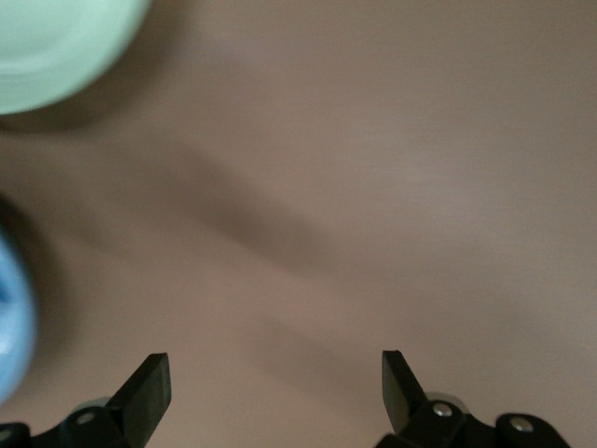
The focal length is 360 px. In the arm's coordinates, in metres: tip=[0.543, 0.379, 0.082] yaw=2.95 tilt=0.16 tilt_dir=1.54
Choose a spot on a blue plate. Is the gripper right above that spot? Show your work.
Blue plate: at (17, 307)
Going straight down, the gripper lands at: (280, 276)
Gap right in the image ≈ -0.177 m
Gap up in the image ≈ -0.014 m
Image right, in the arm's axes = (cos(yaw), sin(yaw)) = (cos(2.95), sin(2.95)) = (-0.982, 0.190)
Image up, in the arm's axes = (-sin(yaw), cos(yaw)) = (-0.190, -0.982)
Move = gap right · image right + gap up · image up = -0.177 · (-0.982, 0.190) + (-0.014) · (-0.190, -0.982) = (0.176, -0.020) m
Goal = tip + move = (0.543, 0.379) + (0.176, -0.020) = (0.719, 0.359) m
Distance to move = √(0.176² + (-0.020)²) = 0.177 m
Lined up (within 0.02 m)? 0.177 ≥ 0.02, so no
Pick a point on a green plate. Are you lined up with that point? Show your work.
Green plate: at (59, 44)
Going straight down, the gripper lands at: (280, 276)
Gap right in the image ≈ -0.121 m
Gap up in the image ≈ 0.148 m
Image right, in the arm's axes = (cos(yaw), sin(yaw)) = (cos(2.95), sin(2.95)) = (-0.982, 0.190)
Image up, in the arm's axes = (-sin(yaw), cos(yaw)) = (-0.190, -0.982)
Move = gap right · image right + gap up · image up = -0.121 · (-0.982, 0.190) + 0.148 · (-0.190, -0.982) = (0.091, -0.168) m
Goal = tip + move = (0.543, 0.379) + (0.091, -0.168) = (0.634, 0.211) m
Distance to move = √(0.091² + (-0.168)²) = 0.191 m
Lined up (within 0.02 m)? 0.191 ≥ 0.02, so no
